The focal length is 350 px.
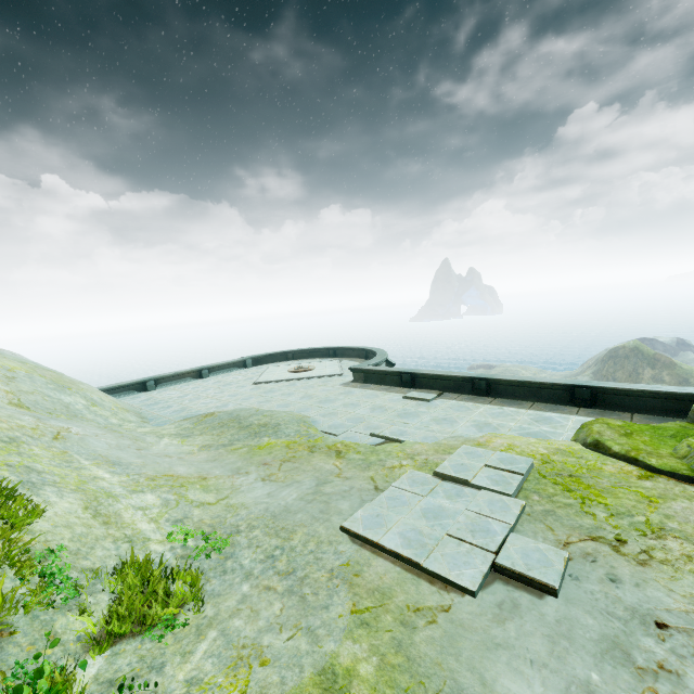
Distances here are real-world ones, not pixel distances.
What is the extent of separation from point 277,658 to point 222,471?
5423mm

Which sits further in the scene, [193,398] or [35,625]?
[193,398]

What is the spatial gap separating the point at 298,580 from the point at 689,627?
475 cm

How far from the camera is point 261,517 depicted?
670 cm

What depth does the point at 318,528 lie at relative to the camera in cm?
624

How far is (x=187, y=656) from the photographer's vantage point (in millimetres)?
3988

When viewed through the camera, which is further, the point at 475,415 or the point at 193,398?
the point at 193,398

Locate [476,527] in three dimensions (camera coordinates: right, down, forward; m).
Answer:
(2.13, 2.97, 5.71)

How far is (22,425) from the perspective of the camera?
7711mm

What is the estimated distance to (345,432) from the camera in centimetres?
1210

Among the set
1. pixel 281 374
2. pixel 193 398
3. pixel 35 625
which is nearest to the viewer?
pixel 35 625

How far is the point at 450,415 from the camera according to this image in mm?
13070

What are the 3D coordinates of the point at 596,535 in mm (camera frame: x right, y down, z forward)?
(3962, 2982, 5500)

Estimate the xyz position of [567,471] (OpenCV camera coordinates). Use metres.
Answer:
(4.70, 2.64, 7.39)

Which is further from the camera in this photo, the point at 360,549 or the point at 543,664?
the point at 360,549

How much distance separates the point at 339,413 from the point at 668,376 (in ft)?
142

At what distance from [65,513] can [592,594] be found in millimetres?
7763

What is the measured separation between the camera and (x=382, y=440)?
1106cm

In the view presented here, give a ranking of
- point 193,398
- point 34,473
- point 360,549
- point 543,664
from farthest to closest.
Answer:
1. point 193,398
2. point 34,473
3. point 360,549
4. point 543,664

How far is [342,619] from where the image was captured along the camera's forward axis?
172 inches

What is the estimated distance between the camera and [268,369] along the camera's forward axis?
26.2 meters

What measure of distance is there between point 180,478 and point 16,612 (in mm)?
4082

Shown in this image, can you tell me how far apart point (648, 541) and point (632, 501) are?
1110 millimetres
